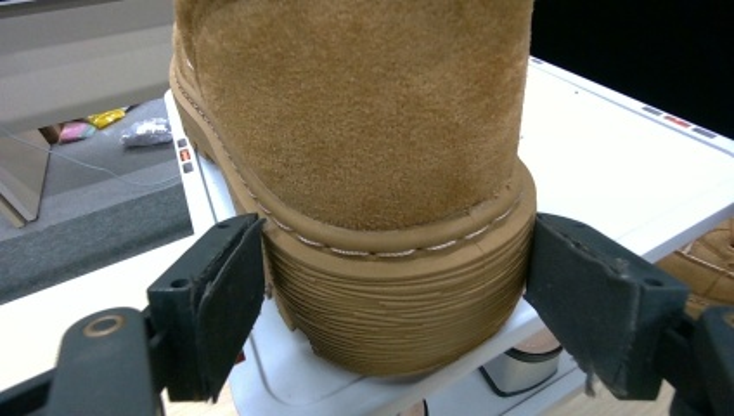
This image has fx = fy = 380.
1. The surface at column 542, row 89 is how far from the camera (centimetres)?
23.1
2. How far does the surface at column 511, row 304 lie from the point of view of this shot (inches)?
3.8
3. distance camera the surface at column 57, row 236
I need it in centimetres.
128.1
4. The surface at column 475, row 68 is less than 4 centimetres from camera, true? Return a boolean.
False
